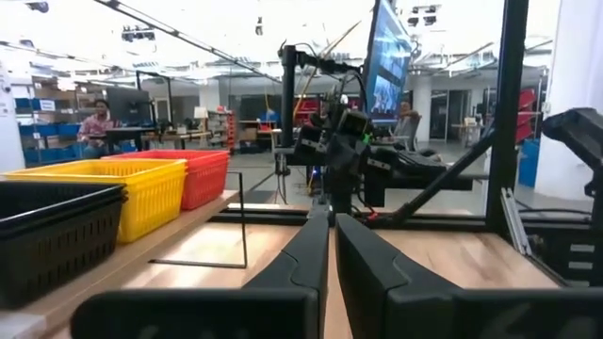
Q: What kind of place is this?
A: An indoor workshop or lab
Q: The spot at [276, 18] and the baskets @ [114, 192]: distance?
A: 4939 millimetres
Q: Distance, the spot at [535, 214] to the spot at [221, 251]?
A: 781 millimetres
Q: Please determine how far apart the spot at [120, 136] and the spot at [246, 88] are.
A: 2203 millimetres
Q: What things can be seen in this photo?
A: There are plastic baskets, black robotic equipment, a monitor, shelves with bins, and a person in the background.
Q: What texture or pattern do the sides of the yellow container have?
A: Its sides have a grid-like pattern of small openings.
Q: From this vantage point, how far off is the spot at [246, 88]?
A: 5149 millimetres
